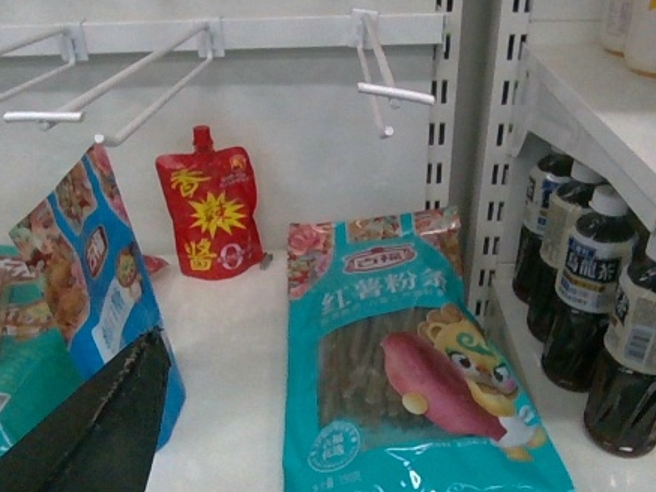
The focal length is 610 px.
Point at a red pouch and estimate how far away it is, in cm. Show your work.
Position in the image: (209, 183)
Edges: (170, 212), (256, 191)
Span in the image = √((256 − 170)² + (212 − 191)²) = 89 px
Actual span ≈ 9.2 cm
Distance from the camera = focal length × actual span ÷ span in the image = 610 × 9.2 ÷ 89 = 63.1 cm
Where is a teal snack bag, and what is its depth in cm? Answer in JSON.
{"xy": [412, 425], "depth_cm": 43.9}
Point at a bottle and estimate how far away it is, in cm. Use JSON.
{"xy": [602, 240], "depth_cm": 51.5}
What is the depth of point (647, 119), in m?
0.429
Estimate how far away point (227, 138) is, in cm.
65.7
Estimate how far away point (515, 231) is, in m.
0.742
